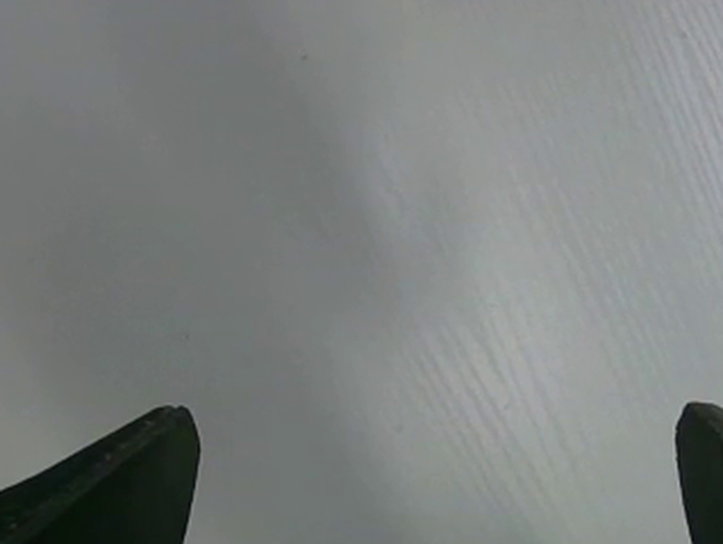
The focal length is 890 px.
(1) Depth difference? the point at [82, 249] vs. the point at [137, 433].
Solution: about 0.178 metres
(2) The point at [57, 256] is less than 0.1 metres from camera, true? True or false?
Solution: false
(3) Could you estimate how far the point at [251, 44] is from the camera?
Solution: about 0.299 metres
(4) What's the distance to the point at [137, 3] from the camera position?
Solution: about 0.296 metres
(5) How far is the point at [137, 3] from the point at [57, 256]?
Solution: about 0.087 metres
(6) depth from camera for the point at [474, 12]
Solution: about 0.299 metres
(7) Estimate the distance from the camera to the point at [464, 251].
Solution: about 0.310 metres
